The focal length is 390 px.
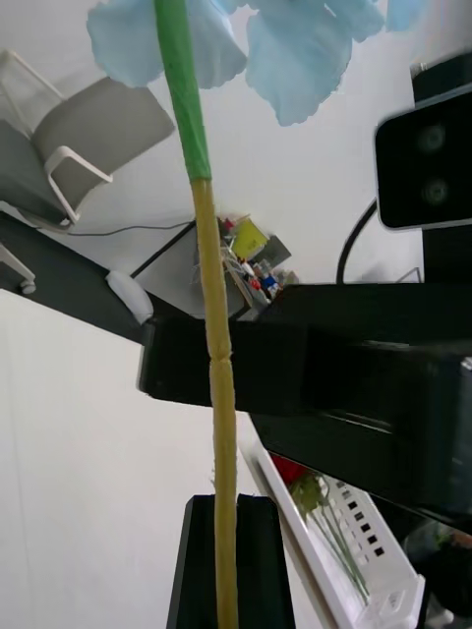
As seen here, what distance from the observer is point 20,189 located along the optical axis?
1.22 m

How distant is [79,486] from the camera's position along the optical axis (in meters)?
0.40

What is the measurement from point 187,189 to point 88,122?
2.604 feet

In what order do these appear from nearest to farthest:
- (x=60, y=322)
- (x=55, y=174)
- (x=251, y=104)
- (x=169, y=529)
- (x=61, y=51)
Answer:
(x=169, y=529) → (x=60, y=322) → (x=55, y=174) → (x=61, y=51) → (x=251, y=104)

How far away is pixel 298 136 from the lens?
2.20m

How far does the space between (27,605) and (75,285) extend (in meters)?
1.94

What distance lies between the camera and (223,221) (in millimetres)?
2415

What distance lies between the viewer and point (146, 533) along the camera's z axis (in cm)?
42.7

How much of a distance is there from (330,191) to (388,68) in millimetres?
760

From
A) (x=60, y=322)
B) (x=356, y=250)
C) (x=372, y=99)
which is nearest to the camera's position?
(x=60, y=322)

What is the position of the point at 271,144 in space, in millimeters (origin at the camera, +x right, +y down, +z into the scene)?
(215, -965, 2179)

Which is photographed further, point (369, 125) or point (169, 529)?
point (369, 125)

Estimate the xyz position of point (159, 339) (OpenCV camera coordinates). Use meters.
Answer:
(-0.022, 0.007, 0.115)

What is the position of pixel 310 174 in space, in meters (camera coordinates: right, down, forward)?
(0.487, -0.897, 2.453)

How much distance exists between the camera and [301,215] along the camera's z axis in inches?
106.38

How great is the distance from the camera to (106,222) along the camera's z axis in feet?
7.03

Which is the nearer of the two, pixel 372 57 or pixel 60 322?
pixel 60 322

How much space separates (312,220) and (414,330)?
281.0 cm

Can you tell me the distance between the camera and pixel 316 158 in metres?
2.38

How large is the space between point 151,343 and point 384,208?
10.3cm

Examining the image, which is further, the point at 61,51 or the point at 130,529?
the point at 61,51

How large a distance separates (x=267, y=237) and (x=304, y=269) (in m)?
0.62

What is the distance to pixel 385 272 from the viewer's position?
3.85 metres
